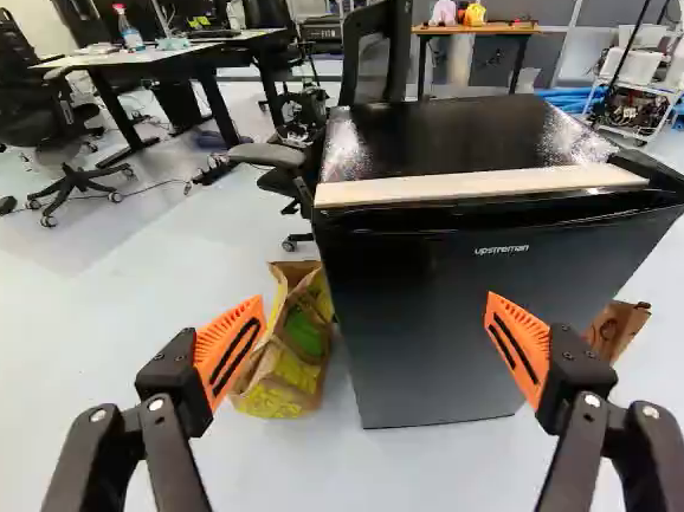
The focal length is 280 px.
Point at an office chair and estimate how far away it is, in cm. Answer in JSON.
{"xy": [369, 57], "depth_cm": 72.7}
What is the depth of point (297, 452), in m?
0.816
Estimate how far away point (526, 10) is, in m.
2.345
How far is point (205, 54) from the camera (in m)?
1.480
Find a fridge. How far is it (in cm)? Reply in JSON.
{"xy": [440, 323], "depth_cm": 46.7}
